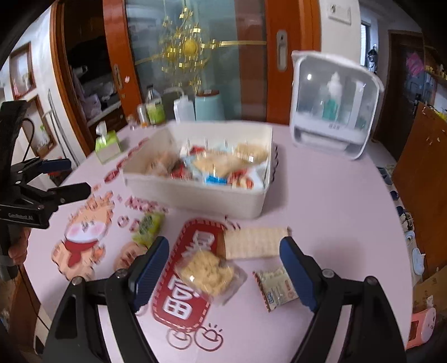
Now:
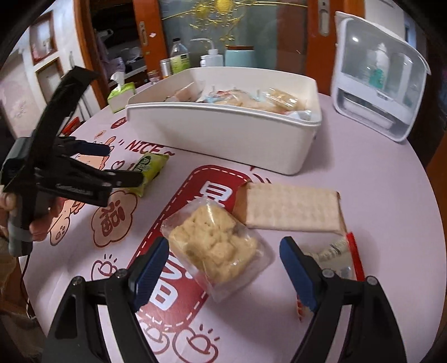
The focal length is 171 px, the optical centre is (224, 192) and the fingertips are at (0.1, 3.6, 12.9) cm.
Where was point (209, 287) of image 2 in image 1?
[210, 299]
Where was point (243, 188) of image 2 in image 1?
[221, 234]
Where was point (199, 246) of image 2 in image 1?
[200, 277]
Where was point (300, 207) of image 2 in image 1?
[260, 242]
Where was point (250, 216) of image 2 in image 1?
[228, 253]
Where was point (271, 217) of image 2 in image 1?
[241, 252]
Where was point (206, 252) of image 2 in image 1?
[205, 280]
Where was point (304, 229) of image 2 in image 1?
[264, 256]
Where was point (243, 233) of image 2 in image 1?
[225, 265]
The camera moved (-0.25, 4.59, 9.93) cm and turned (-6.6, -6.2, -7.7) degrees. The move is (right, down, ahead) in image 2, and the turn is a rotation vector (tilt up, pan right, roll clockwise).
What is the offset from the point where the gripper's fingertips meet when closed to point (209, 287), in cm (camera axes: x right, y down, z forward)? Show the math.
Match in image 1: (210, 299)
Lens distortion: too large to triangulate
Depth ~ 12.4 cm
Right of the camera ~ -1.2 cm
Down from the camera ~ 7.8 cm
Offset = (right, down, depth) - fingertips = (-1.2, 7.8, 12.4) - (0.1, 3.6, 12.9) = (-1.3, 4.2, -0.5) cm
Between the fingers? no
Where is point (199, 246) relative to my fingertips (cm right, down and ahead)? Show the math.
Match in image 1: (200, 277)
Lens distortion: too large to triangulate
Depth ~ 13.6 cm
Right of the camera ~ -2.1 cm
Down from the camera ~ 4.5 cm
Offset = (right, down, depth) - fingertips = (-2.1, 4.5, 13.6) - (0.1, 3.6, 12.9) = (-2.2, 0.9, 0.7) cm
Between the fingers? maybe
